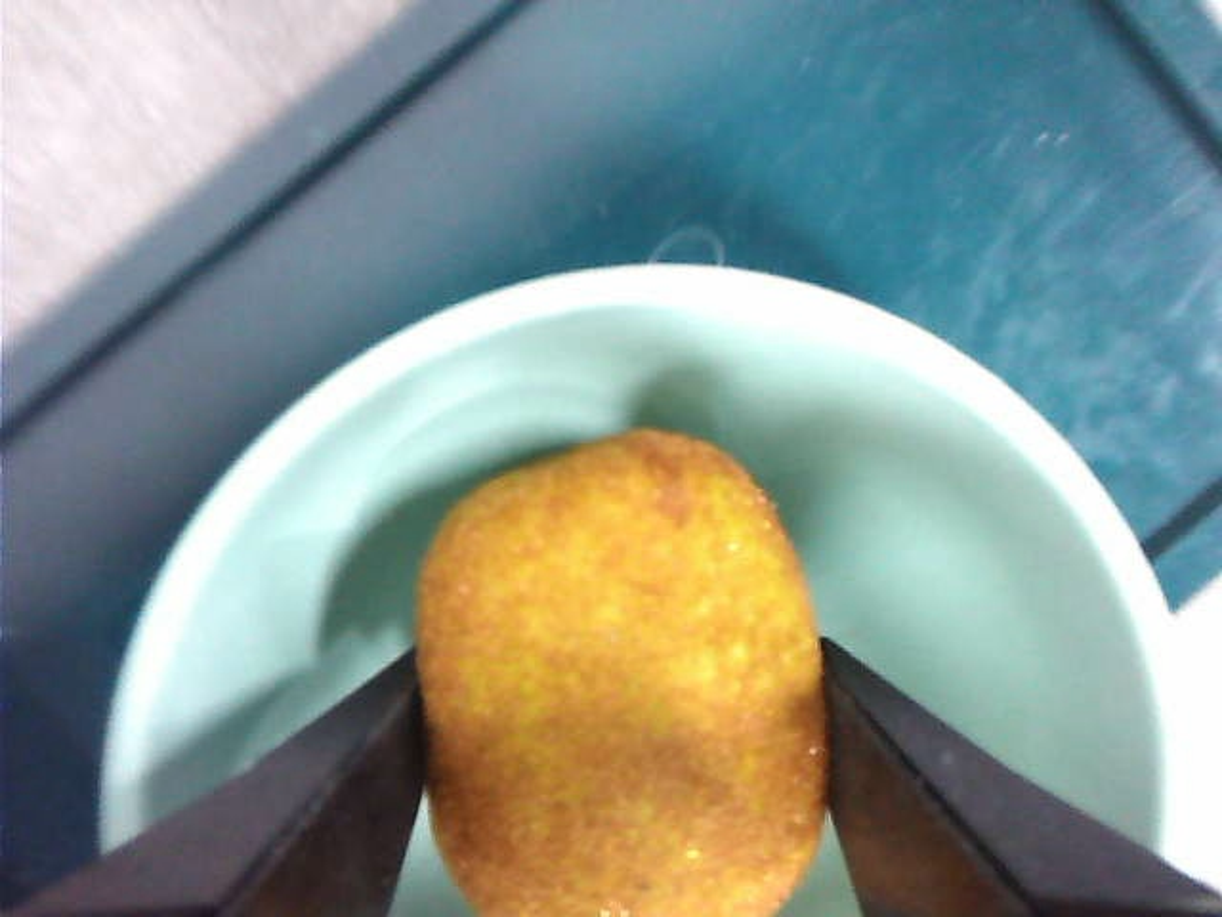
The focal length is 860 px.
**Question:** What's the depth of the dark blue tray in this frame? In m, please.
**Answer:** 0.152 m

